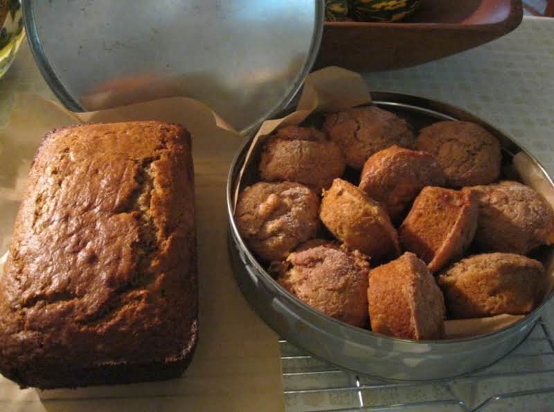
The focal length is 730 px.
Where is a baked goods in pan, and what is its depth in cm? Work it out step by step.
Position in the image: (492, 285)
Edges: (443, 290), (541, 279)
Span in the image = √((541 - 443)² + (290 - 279)²) = 99 px
Physical span ≈ 7.0 cm
Depth = focal length · physical span / span in the image = 730 · 7.0 / 99 = 51.6 cm
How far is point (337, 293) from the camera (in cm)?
50.7
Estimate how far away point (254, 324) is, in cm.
56.3
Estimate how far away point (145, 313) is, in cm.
49.6
